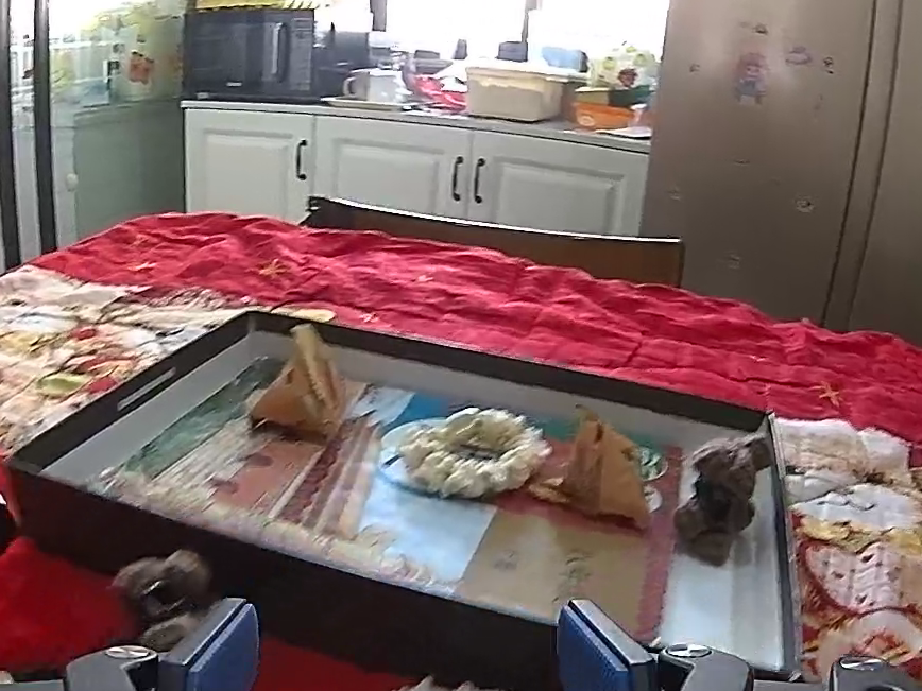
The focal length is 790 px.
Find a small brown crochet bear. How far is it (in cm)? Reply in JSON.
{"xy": [718, 513], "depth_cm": 34.0}
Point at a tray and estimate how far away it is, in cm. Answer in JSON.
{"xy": [322, 585], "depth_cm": 27.0}
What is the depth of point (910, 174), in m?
1.205
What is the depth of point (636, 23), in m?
1.997
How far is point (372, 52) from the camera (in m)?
2.190
